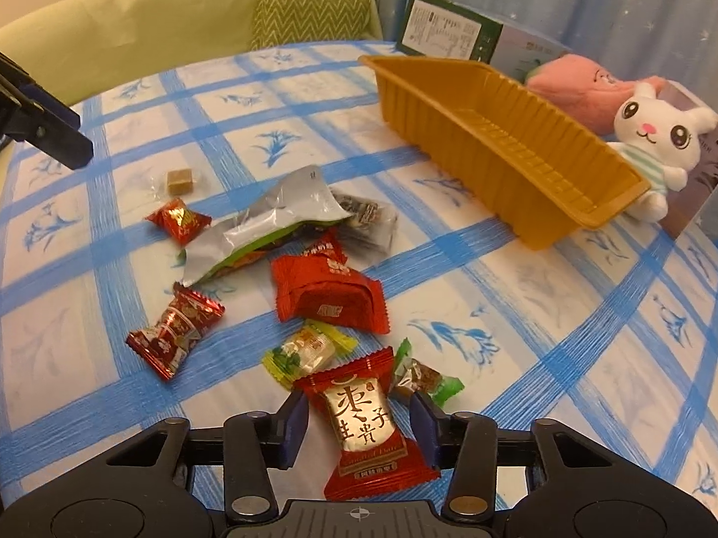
Prompt: Of the two ends of the x-interval covering the yellow-green candy at (x=306, y=356) and the green candy at (x=427, y=378), which, right or left, is set by the green candy at (x=427, y=378)?
Response: right

Prompt: From the camera's view, which side of the yellow-green candy at (x=306, y=356) should you push, left or right, to slide it toward the green candy at (x=427, y=378)?
Response: left

